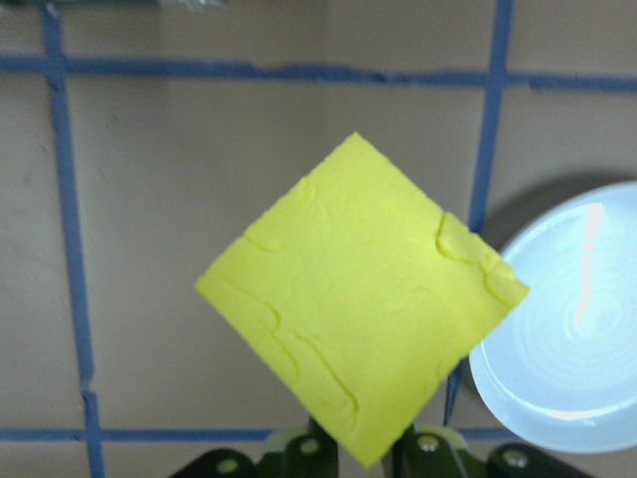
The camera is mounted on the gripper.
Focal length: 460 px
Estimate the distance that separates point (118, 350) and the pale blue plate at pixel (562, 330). A straight line from point (118, 350) to the pale blue plate at pixel (562, 330) would be 29.1 centimetres long.
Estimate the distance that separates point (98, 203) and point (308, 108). A straight line from point (98, 203) to point (308, 108) would be 13.5 centimetres long.
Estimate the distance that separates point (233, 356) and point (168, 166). A straight line from point (233, 356) to point (168, 166) would be 12.8 centimetres long.
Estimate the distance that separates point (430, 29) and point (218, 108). A straight line from point (430, 29) to point (218, 108) would be 12.5 centimetres long.
